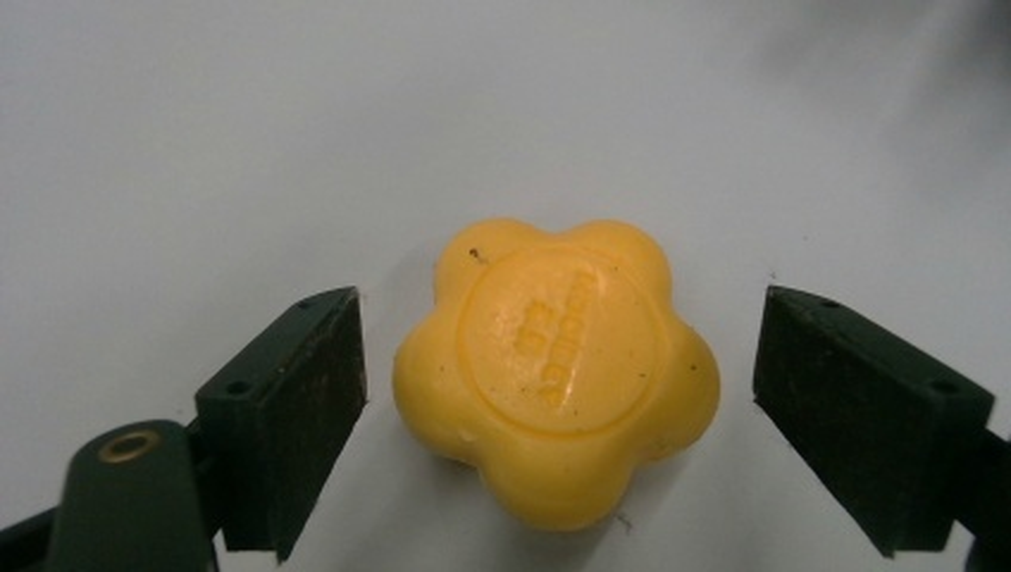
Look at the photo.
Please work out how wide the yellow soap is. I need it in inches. 2.3 inches
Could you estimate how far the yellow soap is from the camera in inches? 3.7 inches
